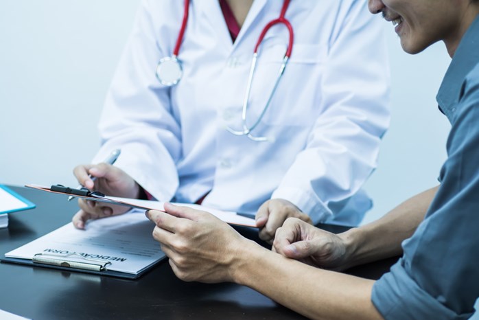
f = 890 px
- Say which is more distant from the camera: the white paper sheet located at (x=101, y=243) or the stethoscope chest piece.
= stethoscope chest piece
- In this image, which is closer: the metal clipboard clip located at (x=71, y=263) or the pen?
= metal clipboard clip
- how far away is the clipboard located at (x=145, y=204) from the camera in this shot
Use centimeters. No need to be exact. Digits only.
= 117
